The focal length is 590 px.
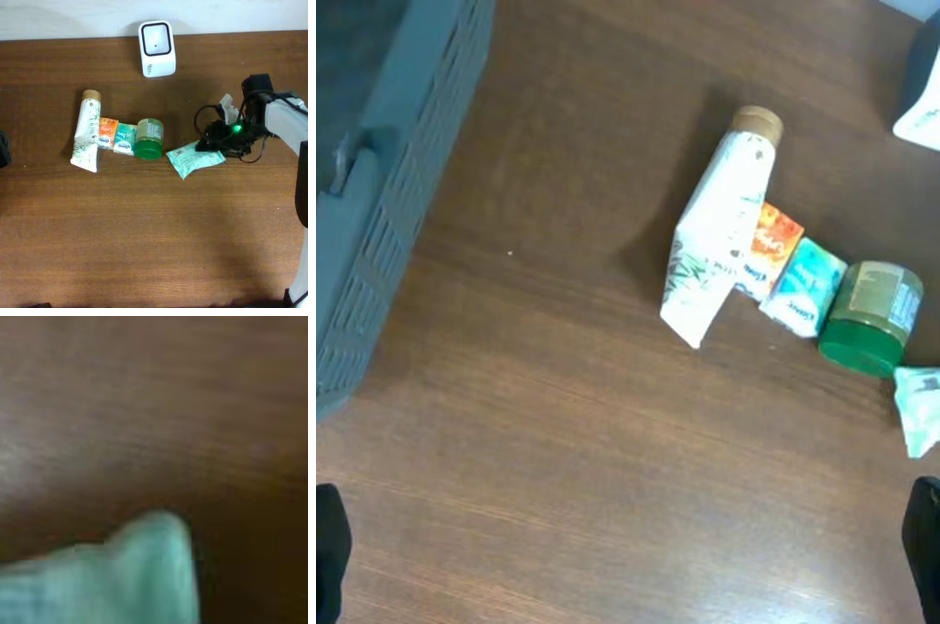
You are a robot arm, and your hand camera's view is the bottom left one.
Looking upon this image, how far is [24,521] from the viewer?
0.09 meters

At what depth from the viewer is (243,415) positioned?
78 mm

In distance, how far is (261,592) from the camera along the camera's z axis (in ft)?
0.27

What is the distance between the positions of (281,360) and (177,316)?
0.01 meters

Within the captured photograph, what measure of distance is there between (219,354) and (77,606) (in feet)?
0.12

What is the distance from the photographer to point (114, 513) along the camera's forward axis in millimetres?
88

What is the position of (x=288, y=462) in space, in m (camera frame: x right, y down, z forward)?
(0.015, -0.001, 0.077)

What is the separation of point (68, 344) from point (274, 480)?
0.107 ft

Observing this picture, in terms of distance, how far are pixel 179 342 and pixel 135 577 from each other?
0.03 meters

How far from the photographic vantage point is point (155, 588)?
8.2 cm

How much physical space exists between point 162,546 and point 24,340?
1.39 inches

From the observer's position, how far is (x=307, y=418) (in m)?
0.08

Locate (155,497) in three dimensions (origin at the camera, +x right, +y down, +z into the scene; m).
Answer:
(0.000, 0.004, 0.085)

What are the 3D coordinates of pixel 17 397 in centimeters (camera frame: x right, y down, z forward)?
(-2.0, -1.1, 8.9)

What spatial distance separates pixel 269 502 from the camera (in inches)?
3.12

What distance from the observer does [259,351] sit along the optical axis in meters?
0.08

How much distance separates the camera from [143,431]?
8.3 centimetres
